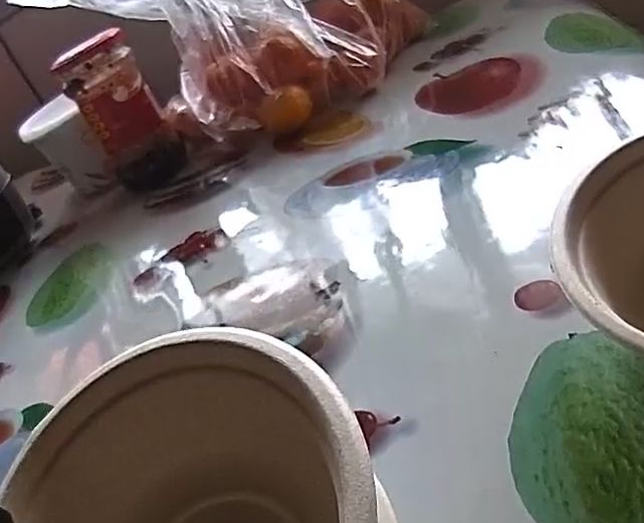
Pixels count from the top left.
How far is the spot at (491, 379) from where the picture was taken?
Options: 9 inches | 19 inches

9 inches

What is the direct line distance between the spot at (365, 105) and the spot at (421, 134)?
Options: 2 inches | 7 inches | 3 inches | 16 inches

3 inches

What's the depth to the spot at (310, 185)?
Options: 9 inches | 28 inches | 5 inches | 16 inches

16 inches

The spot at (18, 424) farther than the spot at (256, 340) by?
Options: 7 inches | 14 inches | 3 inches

7 inches

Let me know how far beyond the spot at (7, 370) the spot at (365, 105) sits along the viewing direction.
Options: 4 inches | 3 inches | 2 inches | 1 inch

4 inches

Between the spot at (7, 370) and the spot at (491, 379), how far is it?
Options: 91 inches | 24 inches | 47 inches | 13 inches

13 inches

